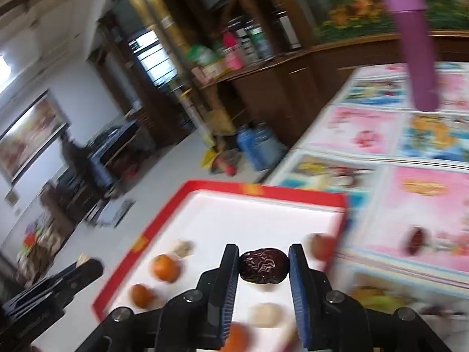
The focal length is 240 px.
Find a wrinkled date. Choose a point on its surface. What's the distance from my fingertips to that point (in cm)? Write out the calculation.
Where the fingertips would meet: at (263, 258), depth ≈ 12.9 cm
Wrinkled date: at (263, 265), depth ≈ 11.5 cm
Ahead = object depth − fingertip depth = 11.5 − 12.9 = -1.4 cm
Right of the fingertips ≈ 0.0 cm
Down from the fingertips ≈ 0.0 cm
Distance = √(ahead² + right² + down²) = √((-1.4)² + 0.0² + 0.0²) = 1.4 cm
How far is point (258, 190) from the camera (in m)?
0.306
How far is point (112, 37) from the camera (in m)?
2.486
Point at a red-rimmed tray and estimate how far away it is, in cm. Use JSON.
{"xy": [225, 186], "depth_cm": 34.1}
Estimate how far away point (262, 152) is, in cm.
171.2
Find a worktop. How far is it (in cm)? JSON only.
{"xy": [440, 208], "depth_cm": 20.1}
